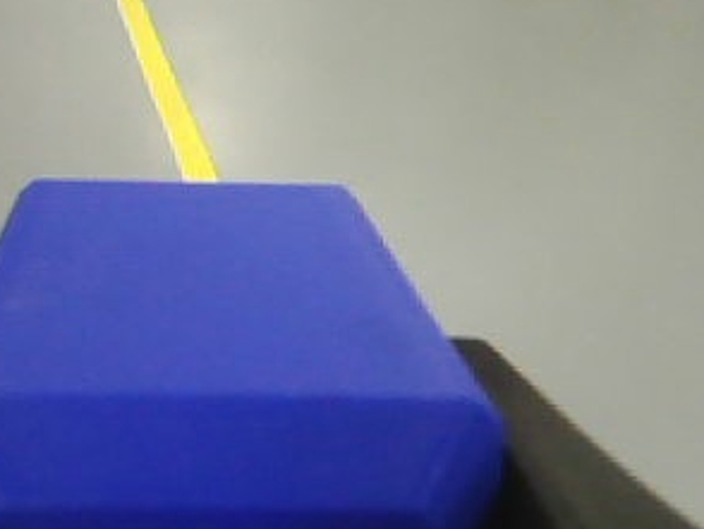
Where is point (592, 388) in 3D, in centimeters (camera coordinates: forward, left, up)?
(159.5, -30.3, -15.5)

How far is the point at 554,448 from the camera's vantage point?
0.100m

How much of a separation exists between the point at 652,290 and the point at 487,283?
22.9 cm

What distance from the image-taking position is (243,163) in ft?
6.349

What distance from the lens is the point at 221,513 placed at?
0.088 metres

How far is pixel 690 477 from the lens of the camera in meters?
1.487

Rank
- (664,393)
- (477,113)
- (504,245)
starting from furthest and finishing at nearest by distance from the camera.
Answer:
(477,113), (504,245), (664,393)

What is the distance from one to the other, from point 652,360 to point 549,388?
0.161 m

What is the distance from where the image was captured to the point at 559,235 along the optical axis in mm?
1849

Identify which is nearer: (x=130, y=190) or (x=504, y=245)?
(x=130, y=190)

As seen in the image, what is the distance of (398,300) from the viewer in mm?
113

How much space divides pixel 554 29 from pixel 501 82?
263 mm

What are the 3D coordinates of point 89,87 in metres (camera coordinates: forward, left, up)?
(2.100, 0.475, 0.320)

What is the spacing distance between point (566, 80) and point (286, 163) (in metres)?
0.606

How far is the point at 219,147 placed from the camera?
1972mm

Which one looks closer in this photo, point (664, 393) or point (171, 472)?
point (171, 472)

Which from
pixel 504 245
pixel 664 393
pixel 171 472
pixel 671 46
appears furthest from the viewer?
pixel 671 46

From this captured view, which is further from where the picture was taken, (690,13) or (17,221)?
(690,13)

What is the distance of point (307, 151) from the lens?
1.985m

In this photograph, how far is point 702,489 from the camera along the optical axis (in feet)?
4.841

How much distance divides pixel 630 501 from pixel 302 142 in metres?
1.924

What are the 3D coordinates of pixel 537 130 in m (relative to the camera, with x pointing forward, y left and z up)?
(2.083, -0.319, 0.234)
